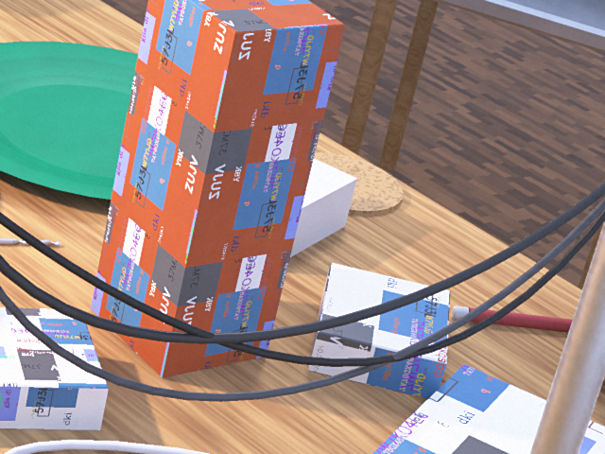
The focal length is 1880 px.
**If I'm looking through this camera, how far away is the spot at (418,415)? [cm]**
103.1

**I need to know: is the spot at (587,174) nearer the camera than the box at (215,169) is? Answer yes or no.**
no

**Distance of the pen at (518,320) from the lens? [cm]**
116.1

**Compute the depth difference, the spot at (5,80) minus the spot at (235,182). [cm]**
32.5

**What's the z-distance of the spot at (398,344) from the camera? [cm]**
106.0

